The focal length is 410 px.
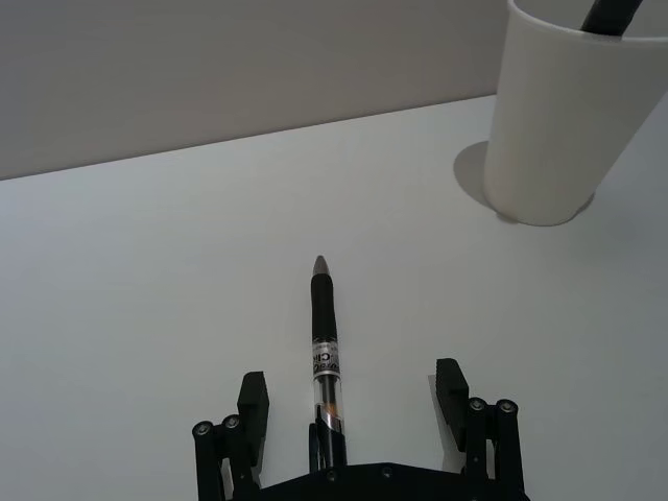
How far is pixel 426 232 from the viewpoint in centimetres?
23.9

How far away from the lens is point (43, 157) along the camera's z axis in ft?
0.876

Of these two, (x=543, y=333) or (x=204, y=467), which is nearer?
(x=204, y=467)

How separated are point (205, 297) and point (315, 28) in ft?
0.604

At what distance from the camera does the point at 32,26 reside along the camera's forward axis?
0.220 m

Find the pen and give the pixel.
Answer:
(325, 344)

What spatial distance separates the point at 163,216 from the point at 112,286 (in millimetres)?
53

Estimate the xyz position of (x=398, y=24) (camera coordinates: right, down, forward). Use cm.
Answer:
(4.3, -15.0, 27.8)

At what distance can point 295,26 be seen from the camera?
0.260 m

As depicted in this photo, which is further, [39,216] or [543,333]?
[39,216]

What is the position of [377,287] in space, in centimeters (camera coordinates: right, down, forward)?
(2.2, 2.2, 21.2)

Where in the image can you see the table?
(158,272)

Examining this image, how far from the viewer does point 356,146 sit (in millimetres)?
292

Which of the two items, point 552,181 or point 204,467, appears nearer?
point 204,467

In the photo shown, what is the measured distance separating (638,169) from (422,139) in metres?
0.145

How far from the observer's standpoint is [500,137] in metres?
0.217

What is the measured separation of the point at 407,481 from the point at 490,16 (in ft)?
1.002

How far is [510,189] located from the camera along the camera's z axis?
22.9cm

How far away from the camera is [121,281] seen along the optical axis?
21.2cm
